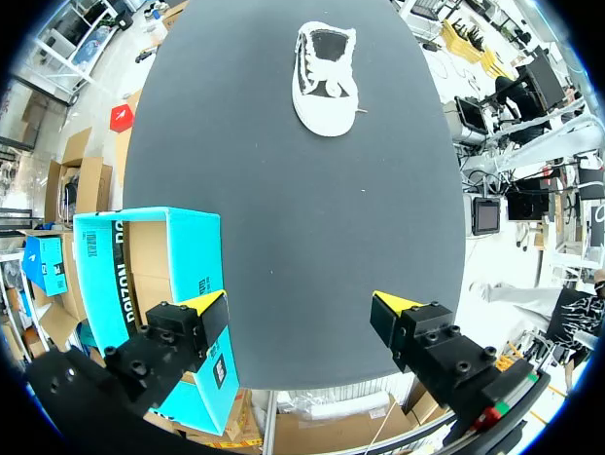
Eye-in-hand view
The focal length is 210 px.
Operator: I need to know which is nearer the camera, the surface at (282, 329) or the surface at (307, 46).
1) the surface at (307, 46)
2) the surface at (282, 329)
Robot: 1) the surface at (307, 46)
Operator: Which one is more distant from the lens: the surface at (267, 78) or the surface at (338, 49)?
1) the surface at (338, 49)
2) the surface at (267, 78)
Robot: 2) the surface at (267, 78)
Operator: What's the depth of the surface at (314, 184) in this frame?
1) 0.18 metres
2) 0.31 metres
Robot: 2) 0.31 metres
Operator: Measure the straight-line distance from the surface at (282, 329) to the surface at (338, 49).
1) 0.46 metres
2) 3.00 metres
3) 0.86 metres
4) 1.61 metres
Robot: 1) 0.46 metres
